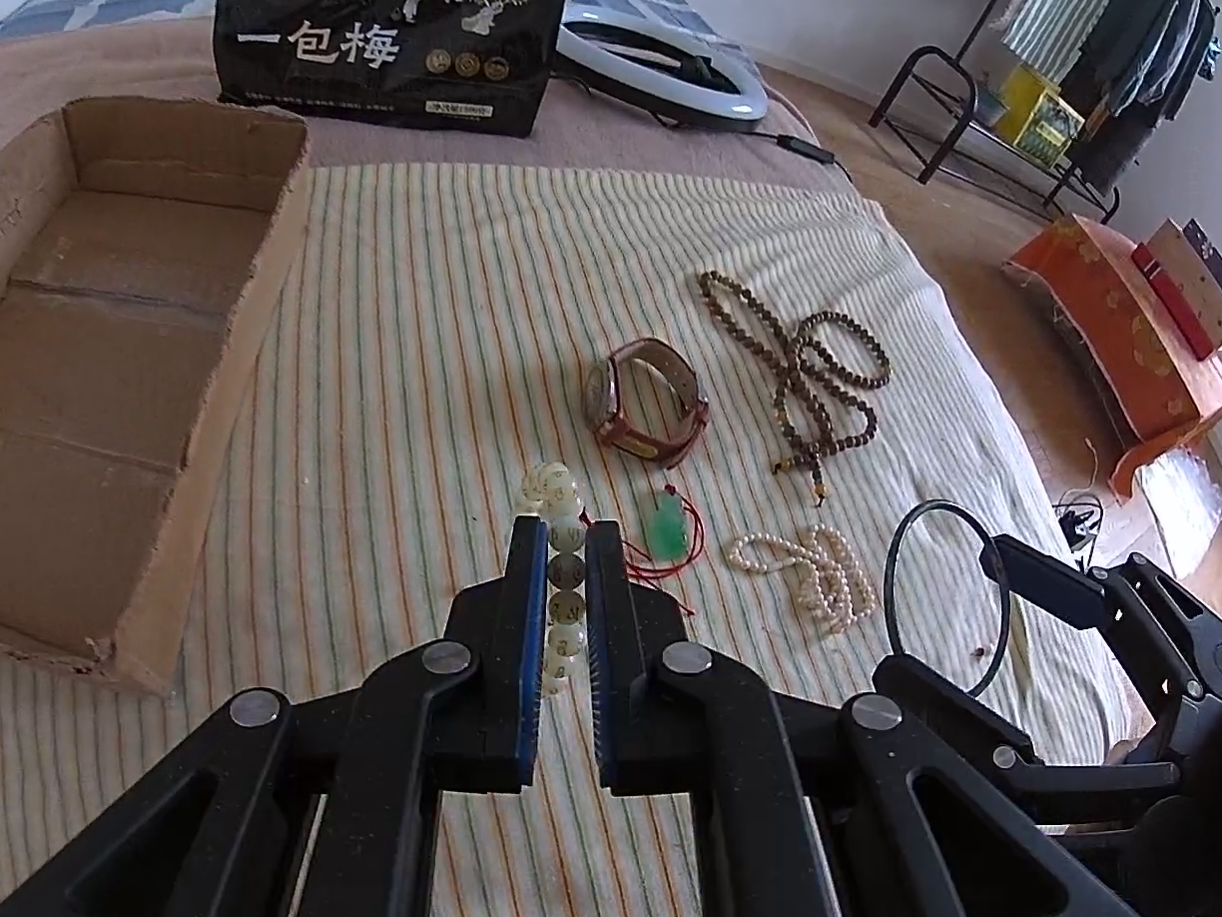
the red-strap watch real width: 0.059 m
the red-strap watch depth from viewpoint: 0.270 m
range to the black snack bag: 0.350 m
